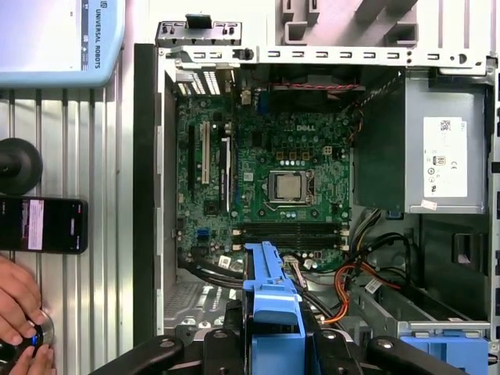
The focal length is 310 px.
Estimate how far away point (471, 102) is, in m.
0.297
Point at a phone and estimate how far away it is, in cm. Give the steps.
Location: (37, 224)
Endpoints: (42, 252), (44, 198)
Span in the image = sqrt((44 - 42)^2 + (252 - 198)^2) = 54 px
Real span ≈ 7.8 cm
Depth = focal length * real span / span in the image = 310 * 7.8 / 54 = 44.8 cm
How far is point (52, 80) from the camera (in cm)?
41.8
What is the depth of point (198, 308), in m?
0.342
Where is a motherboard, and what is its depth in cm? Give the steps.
Location: (262, 176)
Endpoints: (177, 181), (348, 181)
Span in the image = 348 - 177 = 171 px
Real span ≈ 24.1 cm
Depth = focal length * real span / span in the image = 310 * 24.1 / 171 = 43.7 cm
